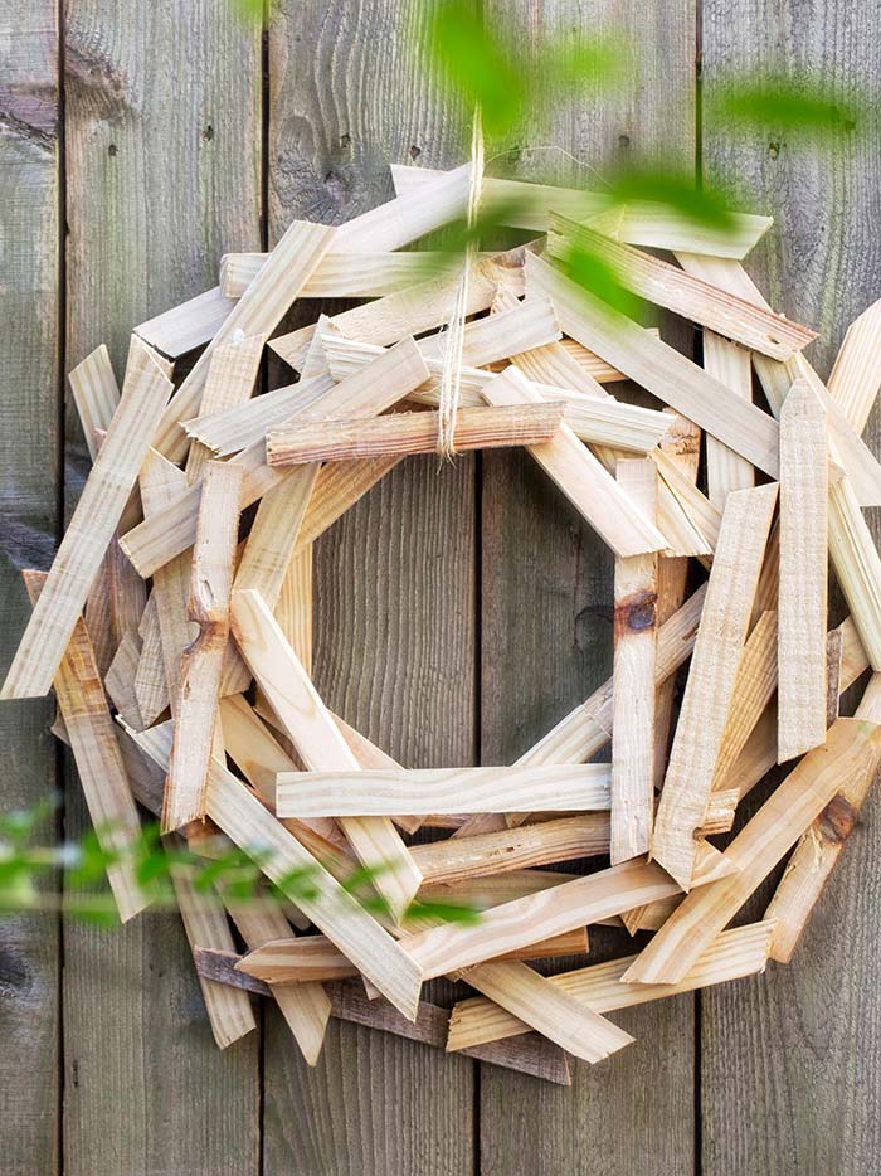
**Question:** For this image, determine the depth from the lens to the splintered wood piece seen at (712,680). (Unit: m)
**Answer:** Close to 0.903 meters.

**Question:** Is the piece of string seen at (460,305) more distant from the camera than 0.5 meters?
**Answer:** yep

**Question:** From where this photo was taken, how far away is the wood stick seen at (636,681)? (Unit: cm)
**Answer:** That's 90.2 centimeters.

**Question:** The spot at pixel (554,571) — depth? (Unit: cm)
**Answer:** Estimated at 97.1 centimeters.

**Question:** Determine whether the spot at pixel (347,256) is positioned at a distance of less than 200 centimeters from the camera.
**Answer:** yep

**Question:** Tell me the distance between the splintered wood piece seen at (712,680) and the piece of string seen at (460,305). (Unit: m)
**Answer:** ~0.230 meters

